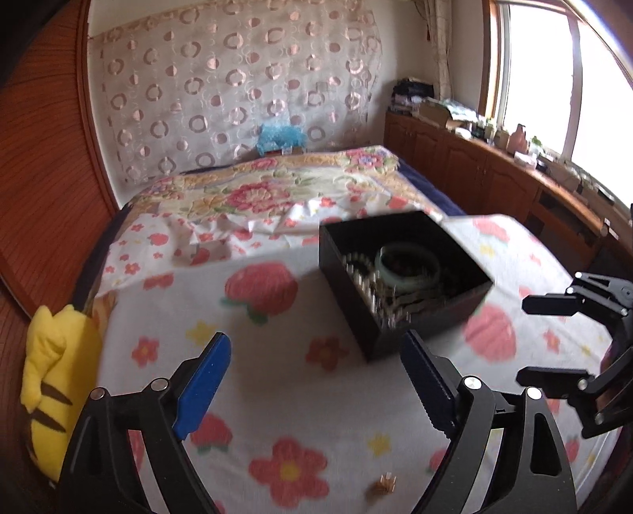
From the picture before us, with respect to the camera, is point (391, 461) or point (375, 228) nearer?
point (391, 461)

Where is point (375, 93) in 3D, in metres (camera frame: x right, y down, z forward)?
(0.512, -1.516, 1.664)

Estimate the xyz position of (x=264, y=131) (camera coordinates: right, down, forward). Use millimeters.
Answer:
(-416, -1104, 1695)

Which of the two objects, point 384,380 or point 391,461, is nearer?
point 391,461

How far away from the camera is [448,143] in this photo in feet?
4.340

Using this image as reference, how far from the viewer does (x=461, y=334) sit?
7.96 inches

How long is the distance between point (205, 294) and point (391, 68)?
231.7cm

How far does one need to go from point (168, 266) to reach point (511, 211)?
1.609 m

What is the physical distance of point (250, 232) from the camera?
0.758 metres

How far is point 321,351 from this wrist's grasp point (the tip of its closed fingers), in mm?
75

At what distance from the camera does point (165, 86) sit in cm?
114.0

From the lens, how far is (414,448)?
0.434ft

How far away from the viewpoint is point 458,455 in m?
0.038

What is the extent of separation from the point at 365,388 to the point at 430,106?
75.03 inches

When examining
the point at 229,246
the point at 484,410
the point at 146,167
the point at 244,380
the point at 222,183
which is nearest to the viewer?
the point at 484,410

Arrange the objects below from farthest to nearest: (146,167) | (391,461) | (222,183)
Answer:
(146,167) > (222,183) > (391,461)

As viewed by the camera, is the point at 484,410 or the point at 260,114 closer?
the point at 484,410

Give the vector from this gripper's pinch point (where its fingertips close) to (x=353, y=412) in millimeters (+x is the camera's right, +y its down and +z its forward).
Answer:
(28, 73, 28)

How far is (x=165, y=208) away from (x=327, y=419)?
3.339 ft

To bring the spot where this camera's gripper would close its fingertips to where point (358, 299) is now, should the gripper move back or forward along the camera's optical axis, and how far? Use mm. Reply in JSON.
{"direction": "forward", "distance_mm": 46}

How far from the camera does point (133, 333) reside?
0.197m

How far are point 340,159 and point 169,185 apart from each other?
915 millimetres

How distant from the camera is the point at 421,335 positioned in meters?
0.182

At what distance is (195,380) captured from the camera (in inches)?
2.89

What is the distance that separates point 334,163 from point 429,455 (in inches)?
51.04

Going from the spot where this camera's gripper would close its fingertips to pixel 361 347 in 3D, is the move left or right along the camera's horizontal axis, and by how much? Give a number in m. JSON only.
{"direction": "right", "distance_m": 0.038}

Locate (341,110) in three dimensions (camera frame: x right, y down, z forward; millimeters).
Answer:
(212, -1312, 1706)
